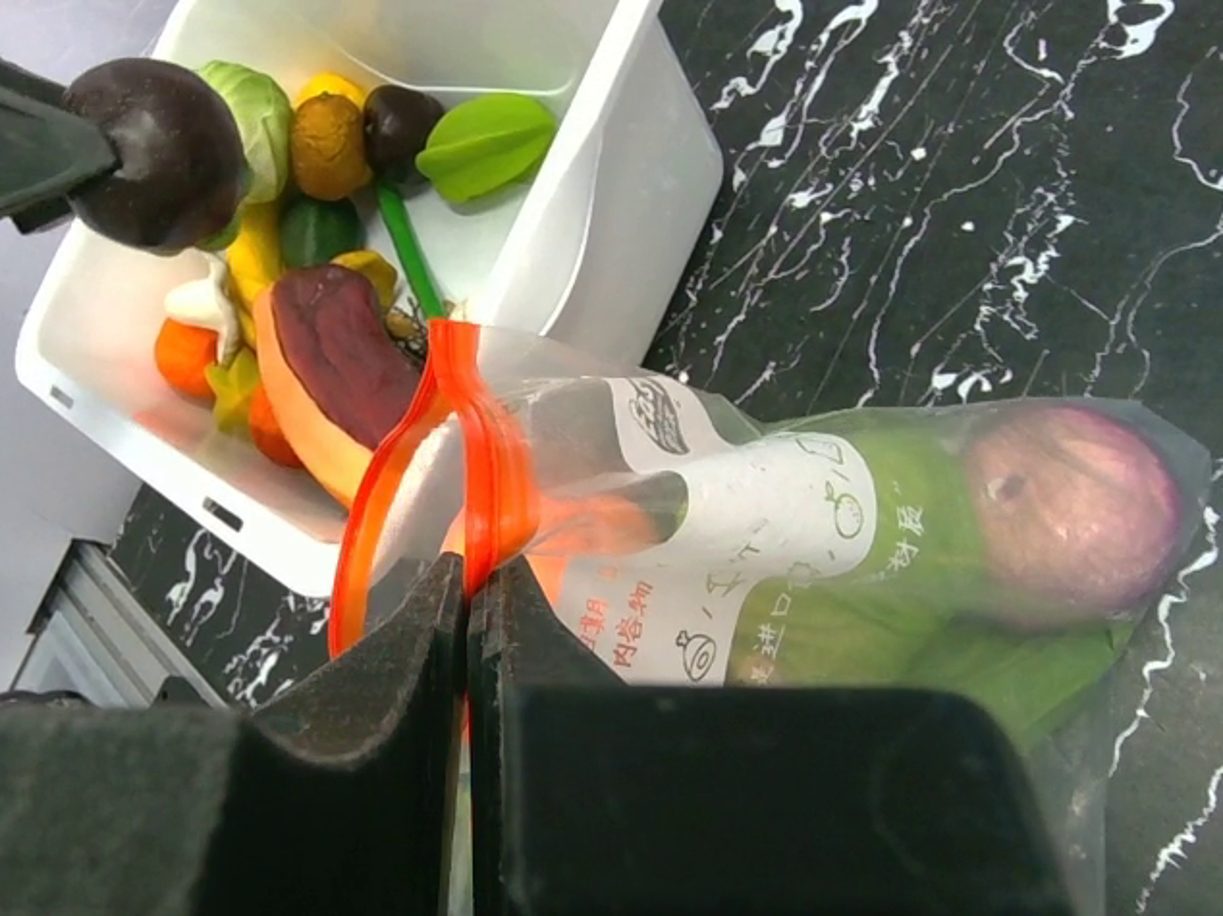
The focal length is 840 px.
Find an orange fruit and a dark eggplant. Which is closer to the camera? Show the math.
Orange fruit: pixel (186, 346), depth: about 59.8 cm
Dark eggplant: pixel (159, 207), depth: about 27.2 cm
Compare the depths: 27.2 < 59.8
Answer: dark eggplant
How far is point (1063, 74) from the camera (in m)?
0.366
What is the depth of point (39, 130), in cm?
25.3
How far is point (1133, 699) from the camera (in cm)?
29.2
